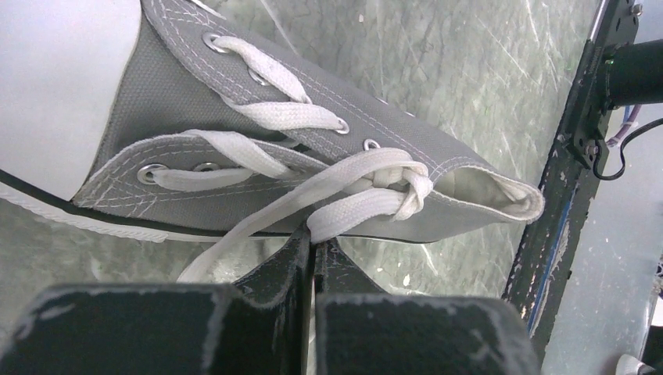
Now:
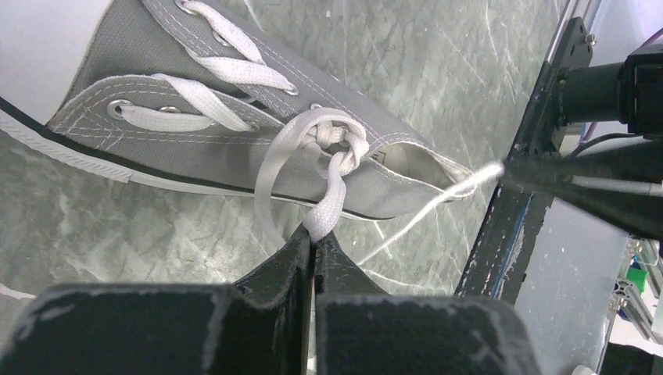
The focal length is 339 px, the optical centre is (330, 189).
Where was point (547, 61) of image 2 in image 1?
[590, 39]
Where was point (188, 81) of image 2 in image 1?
[227, 134]
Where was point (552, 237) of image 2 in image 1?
[596, 229]
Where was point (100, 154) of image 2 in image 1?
[132, 221]
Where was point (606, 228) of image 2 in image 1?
[649, 211]
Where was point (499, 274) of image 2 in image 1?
[545, 275]
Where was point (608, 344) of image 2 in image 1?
[650, 328]
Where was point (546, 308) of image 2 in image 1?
[590, 302]
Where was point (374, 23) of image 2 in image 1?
[409, 23]
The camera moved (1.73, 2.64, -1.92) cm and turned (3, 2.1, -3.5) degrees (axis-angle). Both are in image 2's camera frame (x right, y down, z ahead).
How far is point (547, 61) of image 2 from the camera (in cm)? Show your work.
In image 1: (590, 39)
Lens distortion: small
With the camera's turn undone = (590, 39) rotated by (-3, -2.1, 3.5) degrees = (574, 78)
Disparity in x = 574 − 547 = 27 px
Pixels from centre = 574 − 330 = 244 px
Depth = (focal length × move right − pixels from centre × move ahead) ÷ disparity = (339 × 1.73 − 244 × (-1.92)) ÷ 27 = (586.47 − (-468.48)) ÷ 27 = 1054.95 ÷ 27 = 39.1 cm
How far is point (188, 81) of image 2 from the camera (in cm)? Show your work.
In image 1: (227, 134)
Lens distortion: small
With the camera's turn undone = (227, 134) rotated by (-3, -2.1, 3.5) degrees = (217, 145)
Disparity in y = 145 − 81 = 64 px
Pixels from centre = 145 − 189 = -44 px
Depth = (focal length × move down − pixels from centre × move ahead) ÷ disparity = (339 × 2.64 − (-44) × (-1.92)) ÷ 64 = (894.96 − 84.48) ÷ 64 = 810.48 ÷ 64 = 12.7 cm
